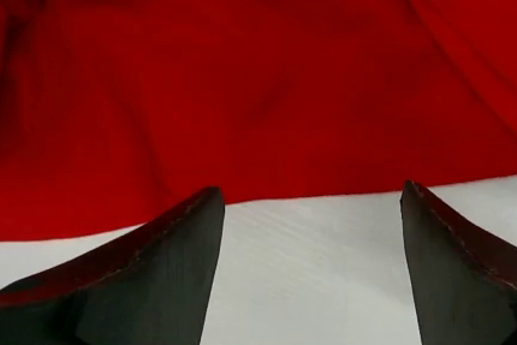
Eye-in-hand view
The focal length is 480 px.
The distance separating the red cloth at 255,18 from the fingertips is 9.1 centimeters.
